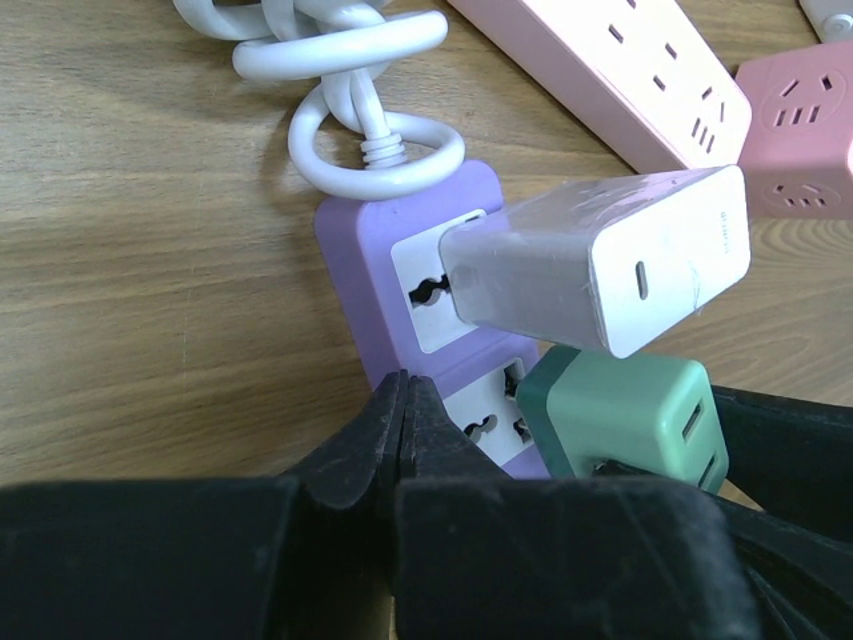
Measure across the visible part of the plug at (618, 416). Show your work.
Actual size: about 5.1 cm
Opposite edges: (520, 407), (720, 427)
Size in pixels = sqrt((720 - 520)^2 + (427 - 407)^2) = 201 px
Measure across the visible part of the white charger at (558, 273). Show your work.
Actual size: about 7.6 cm
Opposite edges: (450, 285), (749, 253)
Size in pixels = sqrt((749 - 450)^2 + (285 - 253)^2) = 301 px
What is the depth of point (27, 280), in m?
0.124
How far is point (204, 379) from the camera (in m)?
0.149
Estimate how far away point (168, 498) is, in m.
0.033
